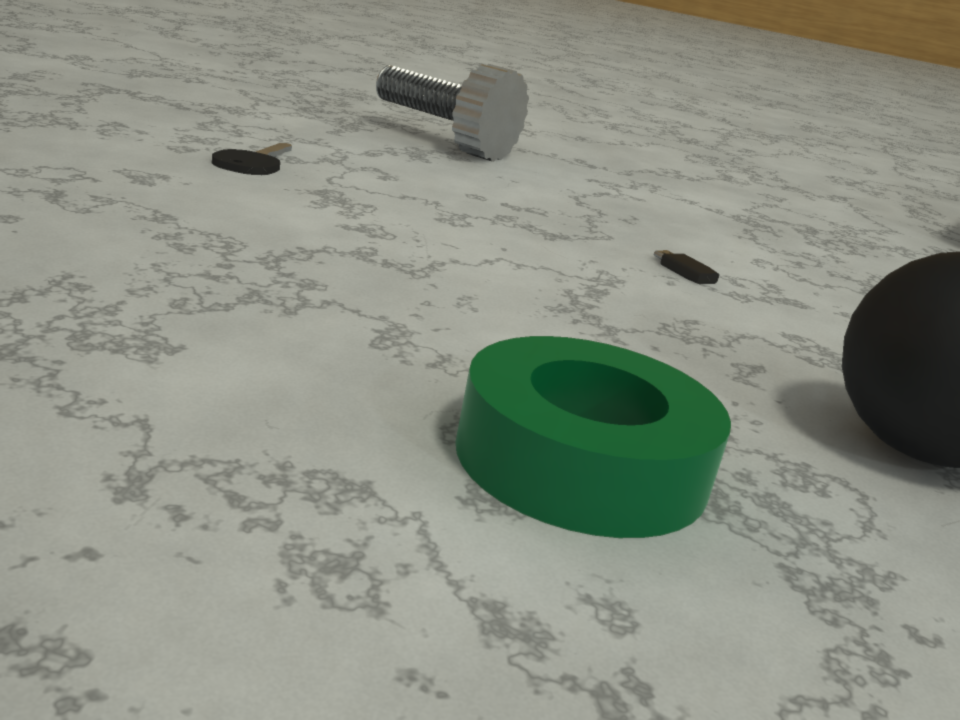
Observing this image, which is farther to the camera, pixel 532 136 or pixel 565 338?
pixel 532 136

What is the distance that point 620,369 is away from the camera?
0.230m

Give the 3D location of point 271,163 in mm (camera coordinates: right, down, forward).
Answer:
(-90, -85, 412)

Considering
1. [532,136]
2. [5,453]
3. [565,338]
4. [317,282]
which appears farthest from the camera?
[532,136]

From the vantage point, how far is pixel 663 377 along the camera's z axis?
0.754ft

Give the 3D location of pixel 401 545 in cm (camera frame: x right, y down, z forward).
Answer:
(-1.5, 3.5, 18.2)

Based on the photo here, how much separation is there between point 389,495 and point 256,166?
0.805 ft

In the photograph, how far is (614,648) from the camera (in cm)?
16.5

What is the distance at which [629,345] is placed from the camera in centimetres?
29.8

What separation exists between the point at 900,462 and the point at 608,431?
104mm

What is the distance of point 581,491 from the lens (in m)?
0.193

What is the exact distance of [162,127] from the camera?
45.0 centimetres

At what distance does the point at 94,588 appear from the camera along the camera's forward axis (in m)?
0.156

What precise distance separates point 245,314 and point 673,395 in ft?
0.401

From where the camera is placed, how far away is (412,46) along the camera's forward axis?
0.927m

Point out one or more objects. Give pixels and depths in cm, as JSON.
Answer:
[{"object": "bolt", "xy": [470, 105], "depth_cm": 48.6}]

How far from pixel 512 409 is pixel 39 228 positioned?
7.29 inches

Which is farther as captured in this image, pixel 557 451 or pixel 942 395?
pixel 942 395
